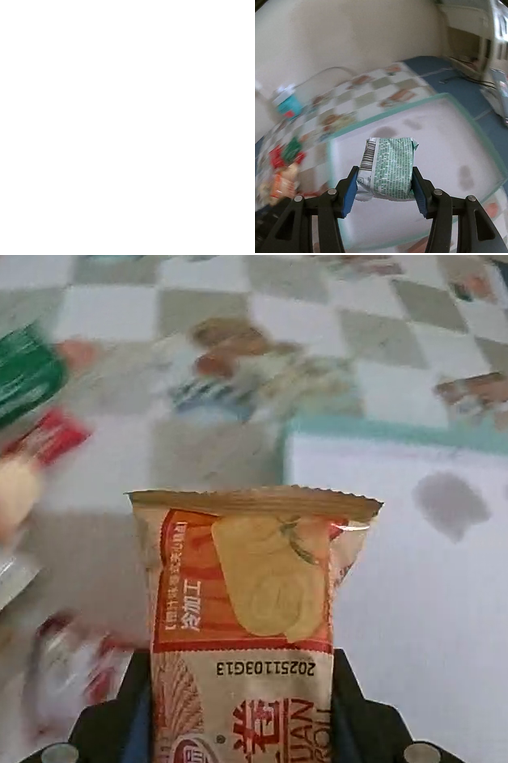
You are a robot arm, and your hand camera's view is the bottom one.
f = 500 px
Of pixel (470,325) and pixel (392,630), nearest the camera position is pixel (392,630).
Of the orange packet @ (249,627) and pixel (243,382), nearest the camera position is the orange packet @ (249,627).
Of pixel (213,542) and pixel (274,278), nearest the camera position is pixel (213,542).
